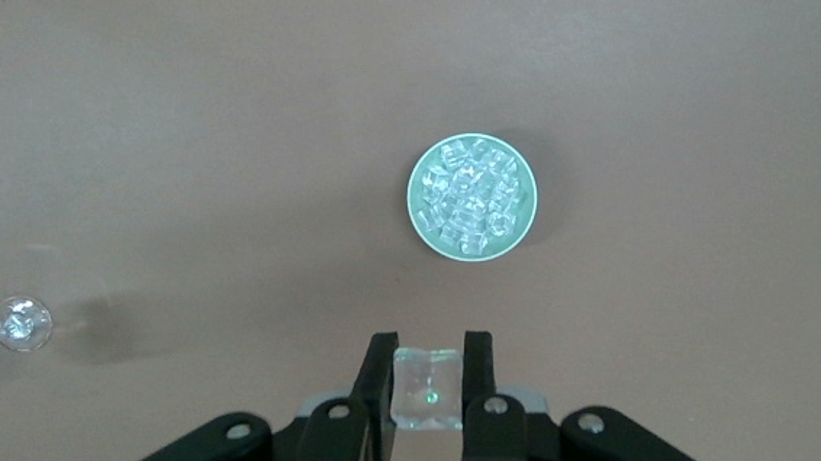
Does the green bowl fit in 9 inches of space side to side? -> Yep
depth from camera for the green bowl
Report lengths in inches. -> 23.1
